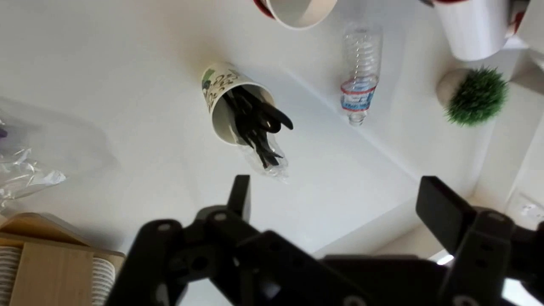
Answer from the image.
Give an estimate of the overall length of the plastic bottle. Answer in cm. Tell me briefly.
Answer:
17.7 cm, roughly.
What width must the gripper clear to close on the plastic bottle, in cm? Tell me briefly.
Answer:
Somewhere near 5.9 cm.
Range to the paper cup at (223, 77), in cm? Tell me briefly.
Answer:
Roughly 40.8 cm from the viewpoint.
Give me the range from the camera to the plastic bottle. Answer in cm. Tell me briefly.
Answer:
I'd estimate 51.4 cm.
